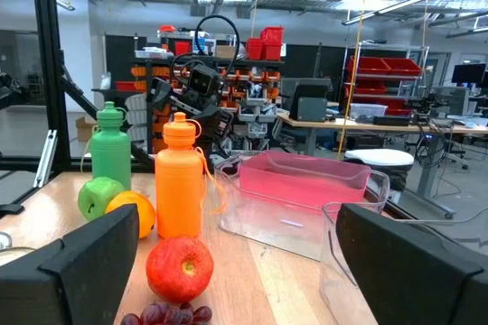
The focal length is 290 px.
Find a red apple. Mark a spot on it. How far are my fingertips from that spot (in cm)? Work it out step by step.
Where the fingertips would meet: pixel (237, 212), depth ≈ 10.9 cm
Red apple: pixel (180, 260), depth ≈ 30.5 cm
Ahead = object depth − fingertip depth = 30.5 − 10.9 = 19.6 cm
Right of the fingertips ≈ -4.1 cm
Down from the fingertips ≈ 8.5 cm
Distance = √(ahead² + right² + down²) = √(19.6² + (-4.1)² + 8.5²) = 21.8 cm
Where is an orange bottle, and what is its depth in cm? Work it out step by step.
Position in the image: (180, 184)
Edges: (155, 175), (202, 175)
Apparent span = 202 − 155 = 47 px
True span ≈ 6.7 cm
Depth = focal length × true span ÷ apparent span = 290 × 6.7 ÷ 47 = 41.3 cm
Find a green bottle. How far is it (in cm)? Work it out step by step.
Position in the image: (109, 141)
Edges: (90, 145), (129, 145)
Apparent span = 129 − 90 = 39 px
True span ≈ 6.6 cm
Depth = focal length × true span ÷ apparent span = 290 × 6.6 ÷ 39 = 49.1 cm
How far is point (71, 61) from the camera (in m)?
4.920
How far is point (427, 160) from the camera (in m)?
2.950
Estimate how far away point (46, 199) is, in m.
0.578
